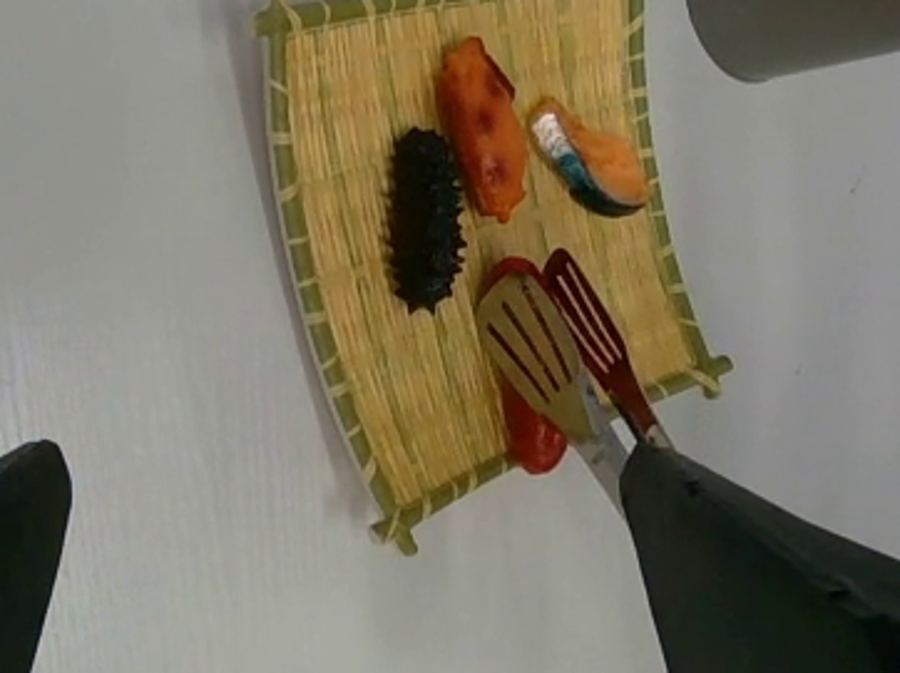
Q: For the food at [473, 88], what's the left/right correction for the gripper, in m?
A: right: 0.045 m
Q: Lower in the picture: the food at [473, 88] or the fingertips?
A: the fingertips
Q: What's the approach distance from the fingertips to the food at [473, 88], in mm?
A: about 258 mm
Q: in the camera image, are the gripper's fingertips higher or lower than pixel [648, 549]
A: higher
